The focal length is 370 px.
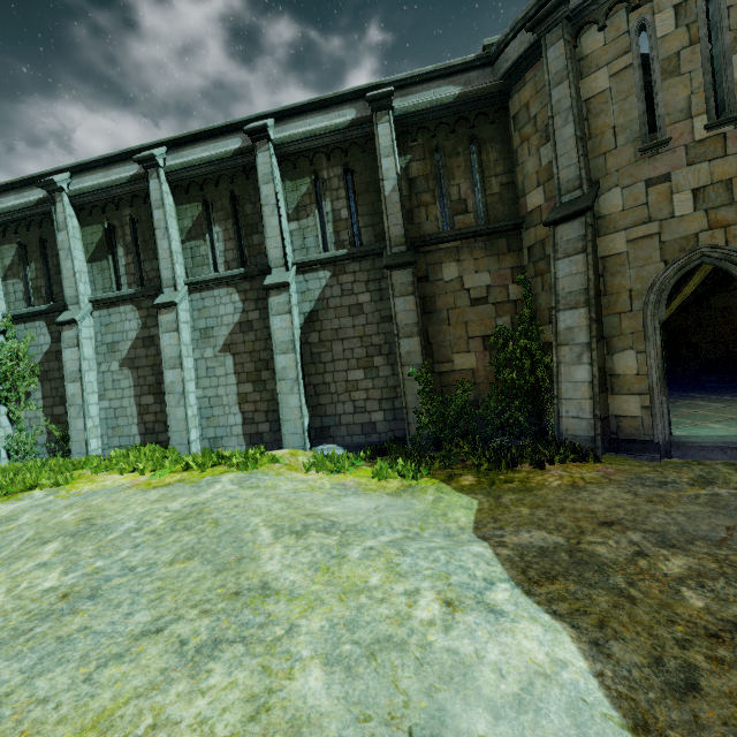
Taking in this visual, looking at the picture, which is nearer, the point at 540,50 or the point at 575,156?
the point at 575,156

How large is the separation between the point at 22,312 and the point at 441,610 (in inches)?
659

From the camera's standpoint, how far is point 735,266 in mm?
6965

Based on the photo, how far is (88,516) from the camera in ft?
22.1

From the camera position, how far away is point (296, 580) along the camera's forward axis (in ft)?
12.6

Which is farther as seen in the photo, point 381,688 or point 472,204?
point 472,204

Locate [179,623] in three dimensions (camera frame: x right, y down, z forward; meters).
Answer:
(-1.75, 2.35, 3.40)

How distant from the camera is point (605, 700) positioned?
8.12 feet

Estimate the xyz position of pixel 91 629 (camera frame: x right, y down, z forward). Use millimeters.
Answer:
(-2613, 2461, 3477)

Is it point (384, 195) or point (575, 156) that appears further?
point (384, 195)

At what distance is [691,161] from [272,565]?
10070 millimetres

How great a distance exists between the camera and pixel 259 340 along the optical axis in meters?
11.4

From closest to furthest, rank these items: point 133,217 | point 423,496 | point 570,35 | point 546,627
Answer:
1. point 546,627
2. point 423,496
3. point 570,35
4. point 133,217

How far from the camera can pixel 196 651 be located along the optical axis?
3025 millimetres

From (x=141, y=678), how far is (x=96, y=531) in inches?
160

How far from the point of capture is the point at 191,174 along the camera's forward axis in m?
11.7

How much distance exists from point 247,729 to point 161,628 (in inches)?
61.0

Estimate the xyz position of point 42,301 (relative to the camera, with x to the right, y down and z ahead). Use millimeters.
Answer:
(-11607, -2395, 13102)

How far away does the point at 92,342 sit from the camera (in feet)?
41.1

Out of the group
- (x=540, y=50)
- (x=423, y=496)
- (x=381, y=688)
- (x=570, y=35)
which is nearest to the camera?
(x=381, y=688)

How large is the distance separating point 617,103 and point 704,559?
868 cm

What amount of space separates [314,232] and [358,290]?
2.29 meters

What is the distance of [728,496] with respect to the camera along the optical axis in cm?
548
